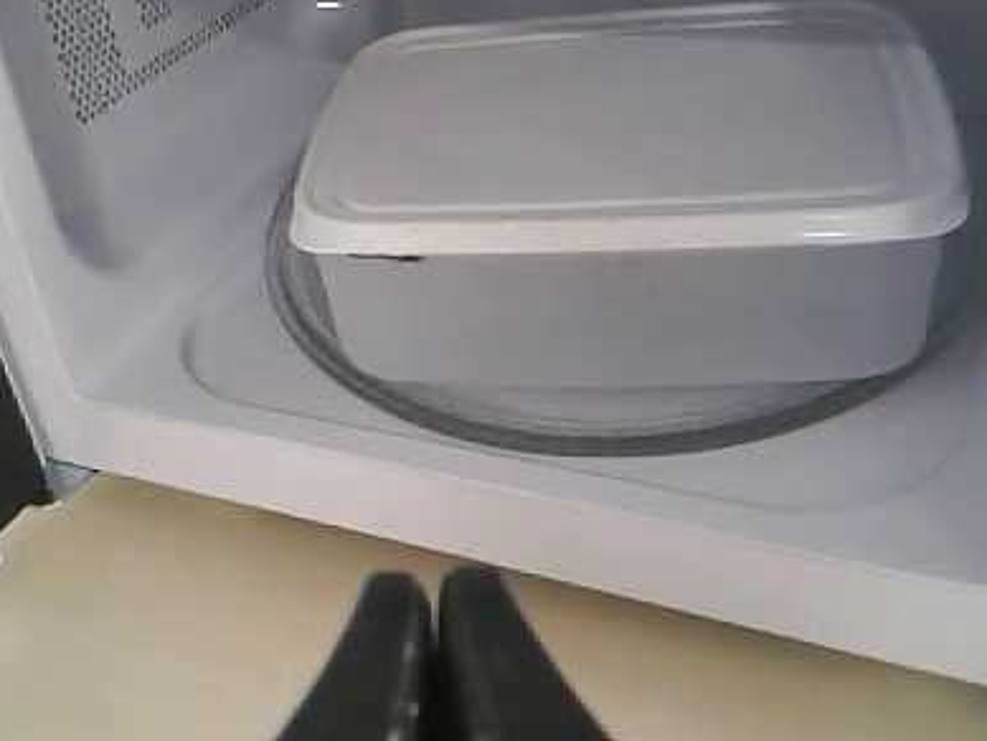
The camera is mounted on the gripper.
> How wide is the container @ (706, 194) from the gripper's point of view?
180 mm.
> Estimate the camera's range to the container @ (706, 194).
333 mm.
